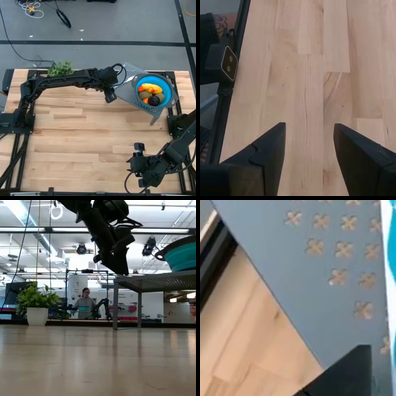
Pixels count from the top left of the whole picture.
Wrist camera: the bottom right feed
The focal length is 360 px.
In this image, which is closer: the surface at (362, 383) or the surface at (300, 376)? The surface at (362, 383).
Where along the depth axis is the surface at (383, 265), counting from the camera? 12.4 cm.
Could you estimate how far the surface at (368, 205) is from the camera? 13.4 cm.
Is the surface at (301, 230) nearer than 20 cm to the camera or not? Yes.
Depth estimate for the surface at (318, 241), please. 13.7 cm.
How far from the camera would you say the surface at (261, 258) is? 14.1 cm.
